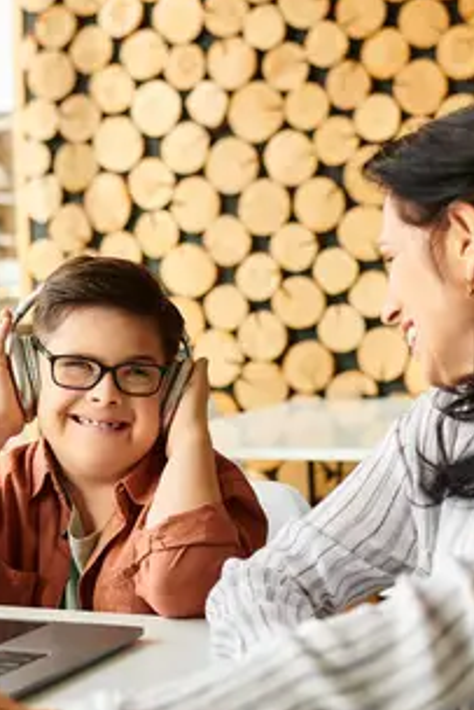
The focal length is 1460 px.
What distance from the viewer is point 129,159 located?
14.3ft

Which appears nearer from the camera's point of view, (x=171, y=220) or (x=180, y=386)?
(x=180, y=386)

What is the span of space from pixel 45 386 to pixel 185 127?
2660mm

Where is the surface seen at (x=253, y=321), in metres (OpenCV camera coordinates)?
(0.05, -0.10, 4.21)

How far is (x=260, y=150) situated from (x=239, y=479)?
2.58 metres

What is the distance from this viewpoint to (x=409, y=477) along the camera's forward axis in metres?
1.42

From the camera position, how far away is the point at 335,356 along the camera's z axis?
416cm

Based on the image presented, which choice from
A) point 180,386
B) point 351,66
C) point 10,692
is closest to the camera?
point 10,692

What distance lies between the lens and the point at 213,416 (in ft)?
13.3

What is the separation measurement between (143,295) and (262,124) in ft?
8.24

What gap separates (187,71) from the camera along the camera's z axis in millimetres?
4257

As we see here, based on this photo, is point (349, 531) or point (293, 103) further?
point (293, 103)

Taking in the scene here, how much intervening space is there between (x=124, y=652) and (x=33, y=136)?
3.30 metres

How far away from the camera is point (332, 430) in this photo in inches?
136

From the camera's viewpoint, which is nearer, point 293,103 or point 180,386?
point 180,386

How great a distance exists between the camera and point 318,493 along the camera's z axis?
4.18 meters

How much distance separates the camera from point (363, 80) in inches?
161

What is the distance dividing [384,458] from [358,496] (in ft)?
0.15

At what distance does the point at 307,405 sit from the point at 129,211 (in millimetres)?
828

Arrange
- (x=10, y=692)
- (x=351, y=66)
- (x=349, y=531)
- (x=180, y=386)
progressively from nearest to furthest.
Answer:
(x=10, y=692) → (x=349, y=531) → (x=180, y=386) → (x=351, y=66)

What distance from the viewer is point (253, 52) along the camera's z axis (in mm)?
4185

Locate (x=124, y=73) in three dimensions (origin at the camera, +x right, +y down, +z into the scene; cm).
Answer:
(-33, -83, 435)

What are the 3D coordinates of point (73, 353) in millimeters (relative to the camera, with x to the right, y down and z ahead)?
(-190, -1, 1691)
